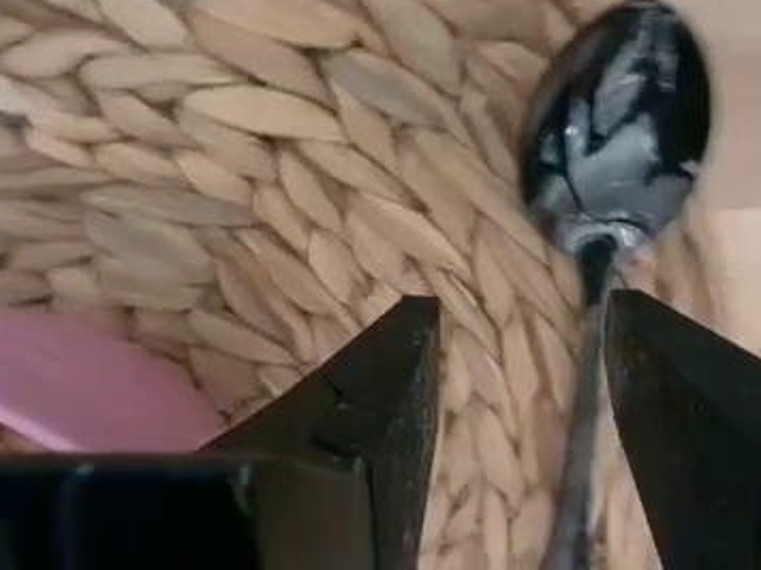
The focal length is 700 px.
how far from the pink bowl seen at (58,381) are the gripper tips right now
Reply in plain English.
The gap from the gripper tips to the pink bowl is around 9.4cm.
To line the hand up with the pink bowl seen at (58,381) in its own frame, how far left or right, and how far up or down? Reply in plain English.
To line the gripper up with the pink bowl seen at (58,381) in its own frame, it should move 8.9cm to the left and 2.5cm down.
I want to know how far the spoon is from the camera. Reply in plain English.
Relative to the camera, the spoon sits at a depth of 15.5cm.
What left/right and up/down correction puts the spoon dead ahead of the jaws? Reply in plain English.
Relative to where the gripper currently aims, the spoon lies 2.4cm to the right and 1.8cm up.
